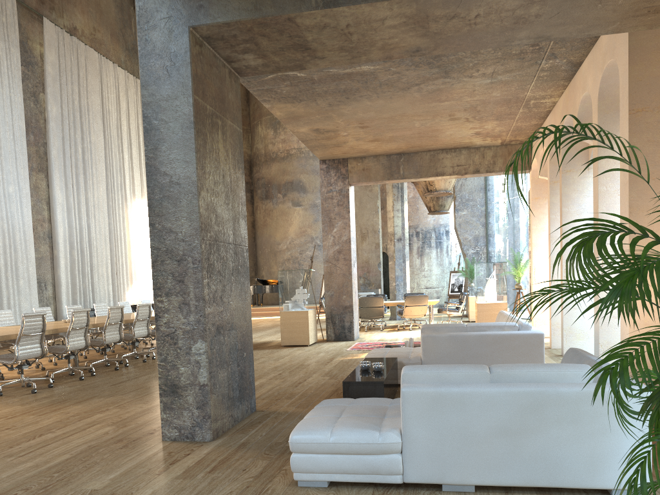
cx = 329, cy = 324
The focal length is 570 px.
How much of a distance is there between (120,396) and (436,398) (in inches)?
184

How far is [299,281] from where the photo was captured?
144 feet

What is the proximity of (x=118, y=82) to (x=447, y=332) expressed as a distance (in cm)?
1679

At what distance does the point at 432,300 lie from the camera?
1467 cm

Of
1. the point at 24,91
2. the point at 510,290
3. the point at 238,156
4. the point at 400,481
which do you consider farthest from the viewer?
the point at 510,290

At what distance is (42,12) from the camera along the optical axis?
15.4 metres

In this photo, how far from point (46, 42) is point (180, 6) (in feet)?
44.7

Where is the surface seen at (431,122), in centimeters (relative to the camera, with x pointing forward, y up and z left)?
(940, 335, -169)

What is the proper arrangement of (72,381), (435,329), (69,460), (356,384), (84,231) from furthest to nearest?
1. (84,231)
2. (72,381)
3. (435,329)
4. (356,384)
5. (69,460)

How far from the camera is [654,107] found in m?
5.36

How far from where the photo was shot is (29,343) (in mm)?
7318

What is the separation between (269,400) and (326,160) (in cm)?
722

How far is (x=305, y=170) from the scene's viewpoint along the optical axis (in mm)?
25660

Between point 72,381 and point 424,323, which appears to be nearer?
point 72,381

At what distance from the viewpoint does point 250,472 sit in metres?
3.79

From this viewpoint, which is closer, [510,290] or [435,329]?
[435,329]

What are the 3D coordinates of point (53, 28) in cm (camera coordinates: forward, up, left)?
(1554, 812, 759)

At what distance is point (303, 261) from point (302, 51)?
21062 millimetres

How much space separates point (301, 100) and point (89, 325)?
15.3 feet

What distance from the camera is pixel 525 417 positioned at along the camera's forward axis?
10.5 feet

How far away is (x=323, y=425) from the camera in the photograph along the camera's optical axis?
11.6ft

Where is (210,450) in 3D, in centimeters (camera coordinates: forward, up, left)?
(436, -97, 92)

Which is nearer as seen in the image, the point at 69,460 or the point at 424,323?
the point at 69,460
